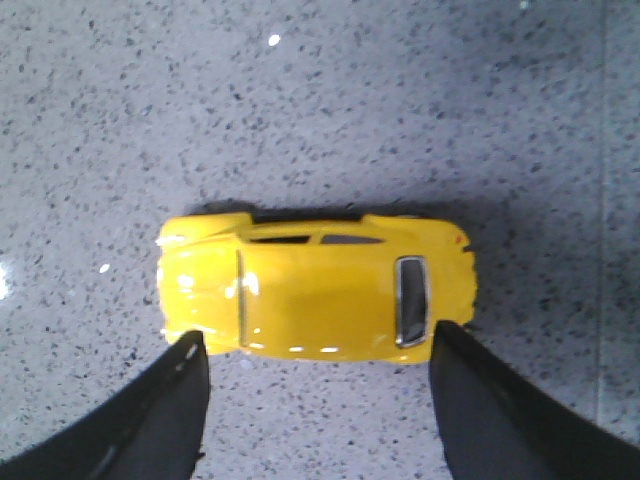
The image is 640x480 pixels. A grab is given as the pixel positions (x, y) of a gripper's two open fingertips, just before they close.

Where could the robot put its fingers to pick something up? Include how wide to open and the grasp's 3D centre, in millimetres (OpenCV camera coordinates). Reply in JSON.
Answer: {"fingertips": [[314, 366], [316, 187]], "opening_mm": 61, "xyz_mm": [-1, 17, 166]}

